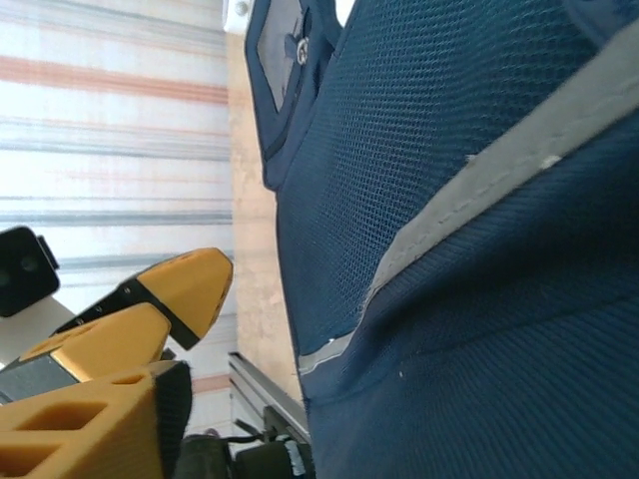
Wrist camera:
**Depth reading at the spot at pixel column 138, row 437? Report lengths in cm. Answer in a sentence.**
The distance from the camera to the spot at pixel column 138, row 437 is 7.0 centimetres.

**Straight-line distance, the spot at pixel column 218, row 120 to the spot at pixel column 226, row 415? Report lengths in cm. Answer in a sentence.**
The straight-line distance between the spot at pixel column 218, row 120 and the spot at pixel column 226, row 415 is 53.0 centimetres.

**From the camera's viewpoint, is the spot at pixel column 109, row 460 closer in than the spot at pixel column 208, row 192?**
Yep.

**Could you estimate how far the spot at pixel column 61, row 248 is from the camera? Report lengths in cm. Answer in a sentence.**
The image puts the spot at pixel column 61, row 248 at a depth of 59.7 centimetres.

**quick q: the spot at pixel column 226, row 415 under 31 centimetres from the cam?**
Nope.

